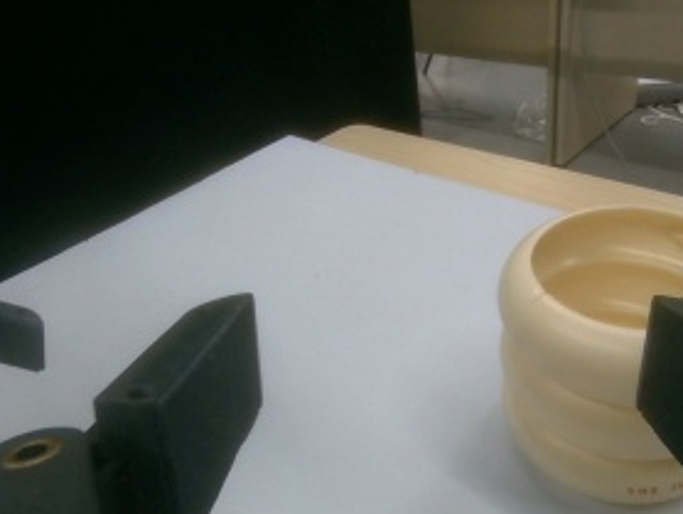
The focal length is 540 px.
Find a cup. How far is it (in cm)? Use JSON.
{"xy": [608, 257], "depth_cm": 25.2}
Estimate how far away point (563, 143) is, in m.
1.748
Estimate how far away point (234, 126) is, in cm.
105.6
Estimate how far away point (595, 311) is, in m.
0.268
